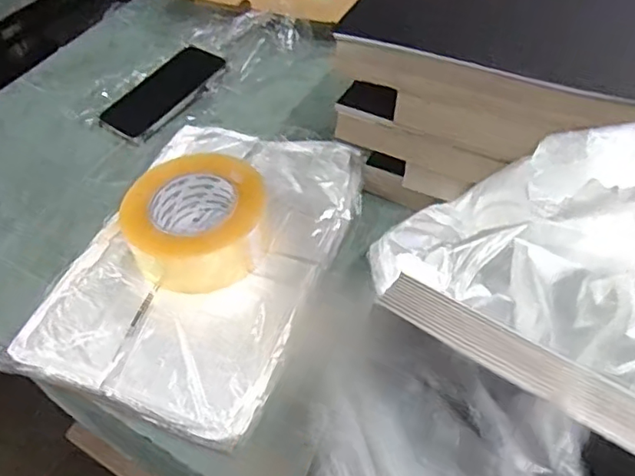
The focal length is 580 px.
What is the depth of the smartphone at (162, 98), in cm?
71.9
